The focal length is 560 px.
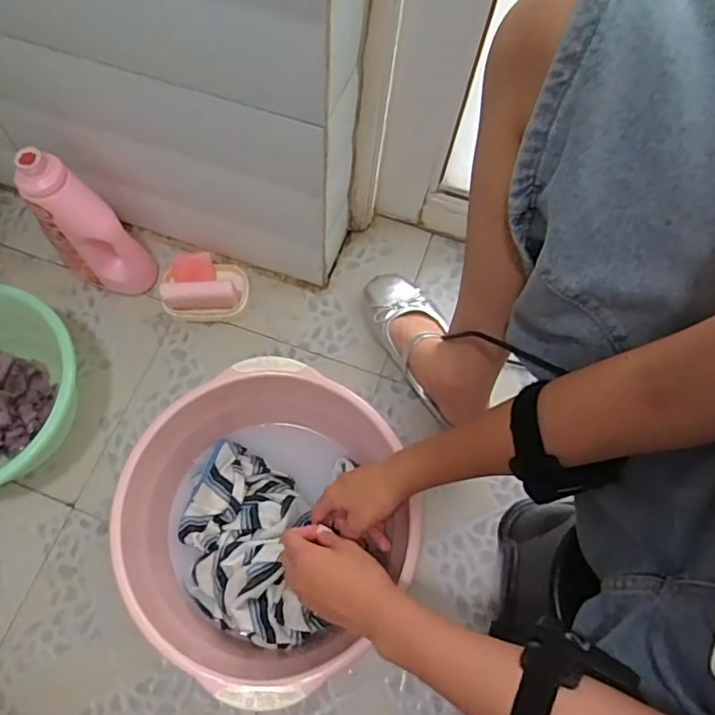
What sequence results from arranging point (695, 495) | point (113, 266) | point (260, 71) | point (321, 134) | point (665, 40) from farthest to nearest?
point (113, 266) → point (321, 134) → point (260, 71) → point (695, 495) → point (665, 40)

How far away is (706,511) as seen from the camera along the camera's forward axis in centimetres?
38.3

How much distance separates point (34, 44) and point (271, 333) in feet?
1.386

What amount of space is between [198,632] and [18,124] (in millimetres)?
668

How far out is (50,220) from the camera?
0.655 meters

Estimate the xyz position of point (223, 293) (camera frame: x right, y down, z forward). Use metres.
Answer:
(-0.182, -0.084, 0.729)

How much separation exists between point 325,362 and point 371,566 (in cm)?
34.7

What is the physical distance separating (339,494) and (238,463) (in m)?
0.156

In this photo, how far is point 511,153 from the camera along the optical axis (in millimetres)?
414

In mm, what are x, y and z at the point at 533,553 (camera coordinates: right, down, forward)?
(184, 210, 608)

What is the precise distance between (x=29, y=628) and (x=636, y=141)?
74.8 centimetres

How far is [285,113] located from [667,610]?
0.505 metres

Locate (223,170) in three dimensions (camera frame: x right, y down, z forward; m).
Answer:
(-0.160, -0.219, 0.647)

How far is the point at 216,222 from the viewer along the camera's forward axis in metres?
0.747

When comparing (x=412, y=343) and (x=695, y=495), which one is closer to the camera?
(x=695, y=495)

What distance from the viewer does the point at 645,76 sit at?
0.329 m

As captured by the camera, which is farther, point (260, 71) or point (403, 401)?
point (403, 401)

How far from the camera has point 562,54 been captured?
1.104 feet

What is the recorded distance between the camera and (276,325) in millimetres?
779

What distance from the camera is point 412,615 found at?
41.5 cm

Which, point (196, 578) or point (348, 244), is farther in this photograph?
point (348, 244)

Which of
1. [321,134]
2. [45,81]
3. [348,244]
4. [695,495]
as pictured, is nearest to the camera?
[695,495]

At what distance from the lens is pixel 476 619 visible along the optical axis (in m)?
0.648
